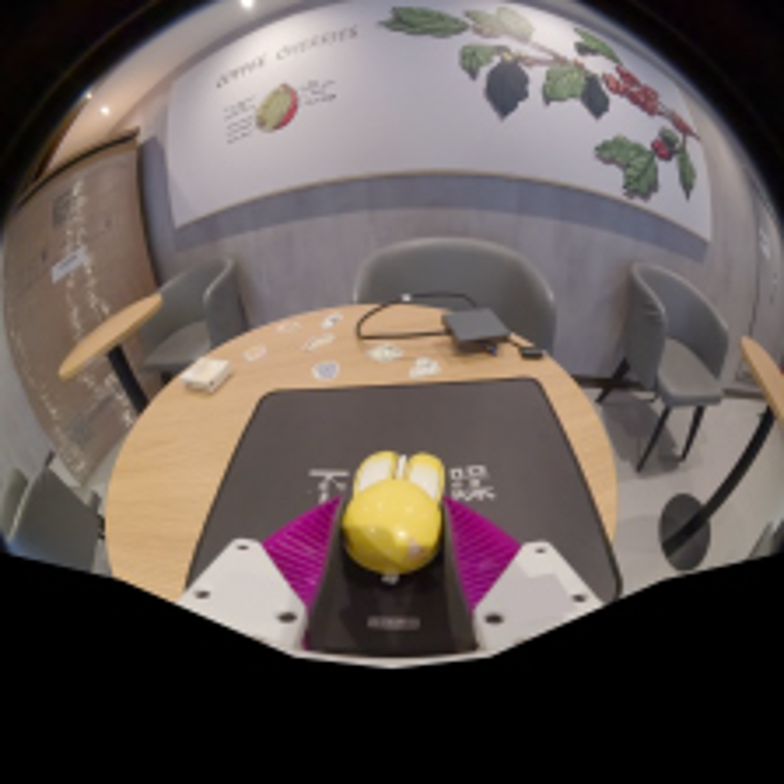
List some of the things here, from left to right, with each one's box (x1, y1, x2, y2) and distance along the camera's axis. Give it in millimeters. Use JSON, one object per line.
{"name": "round wooden table", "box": [105, 304, 616, 602], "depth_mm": 242}
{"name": "gray chair", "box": [140, 259, 248, 378], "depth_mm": 1568}
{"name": "black mat", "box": [189, 378, 620, 602], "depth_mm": 237}
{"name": "sticker", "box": [312, 360, 340, 382], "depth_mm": 359}
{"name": "gray chair", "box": [354, 238, 556, 354], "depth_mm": 995}
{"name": "sticker", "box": [368, 343, 402, 364], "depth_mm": 381}
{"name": "sticker", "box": [410, 357, 441, 378], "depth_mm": 350}
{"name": "black electronic device", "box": [441, 308, 511, 350], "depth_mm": 353}

